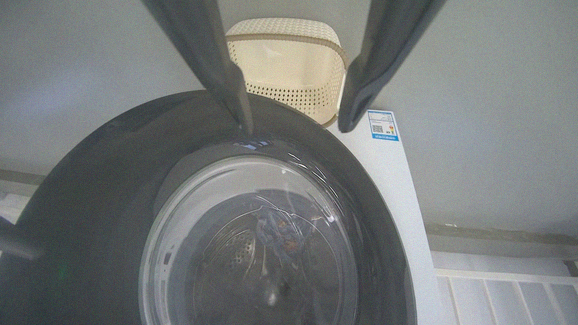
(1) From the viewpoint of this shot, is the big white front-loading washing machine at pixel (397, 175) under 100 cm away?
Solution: yes
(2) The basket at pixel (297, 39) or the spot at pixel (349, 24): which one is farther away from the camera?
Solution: Of the basket at pixel (297, 39) and the spot at pixel (349, 24), the more distant from the viewpoint is the spot at pixel (349, 24).
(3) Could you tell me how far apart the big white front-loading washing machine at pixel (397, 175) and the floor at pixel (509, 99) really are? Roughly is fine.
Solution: The direct distance between the big white front-loading washing machine at pixel (397, 175) and the floor at pixel (509, 99) works out to 40 cm.
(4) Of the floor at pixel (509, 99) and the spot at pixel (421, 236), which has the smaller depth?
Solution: Weighing the floor at pixel (509, 99) against the spot at pixel (421, 236) for camera distance, the nearer is the spot at pixel (421, 236).
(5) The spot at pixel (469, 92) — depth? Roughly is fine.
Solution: Relative to the camera, the spot at pixel (469, 92) sits at a depth of 56 cm.
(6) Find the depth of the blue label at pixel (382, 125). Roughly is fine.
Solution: The blue label at pixel (382, 125) lies at roughly 58 cm from the camera.
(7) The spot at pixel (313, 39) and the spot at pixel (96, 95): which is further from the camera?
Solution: Depth comparison of the spot at pixel (313, 39) and the spot at pixel (96, 95): the farther is the spot at pixel (96, 95).
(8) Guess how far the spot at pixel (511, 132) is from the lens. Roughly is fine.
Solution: The camera is separated from the spot at pixel (511, 132) by 64 cm.
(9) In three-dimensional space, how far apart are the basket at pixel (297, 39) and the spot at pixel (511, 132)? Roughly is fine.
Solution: Going straight from the basket at pixel (297, 39) to the spot at pixel (511, 132) covers 72 cm.
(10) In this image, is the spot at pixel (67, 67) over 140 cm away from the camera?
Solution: no
